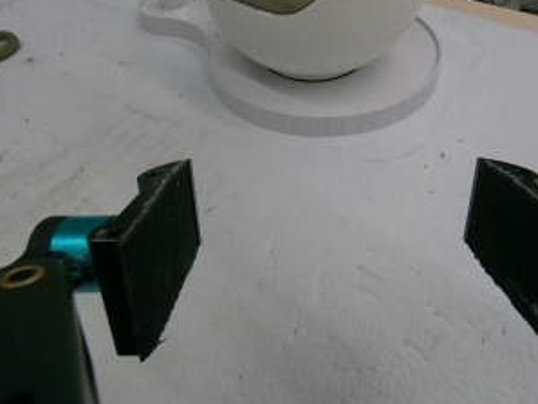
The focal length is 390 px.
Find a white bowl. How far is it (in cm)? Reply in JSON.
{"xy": [316, 24], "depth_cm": 19.9}
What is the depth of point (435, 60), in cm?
26.8
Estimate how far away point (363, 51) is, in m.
0.222
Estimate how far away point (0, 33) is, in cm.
32.1
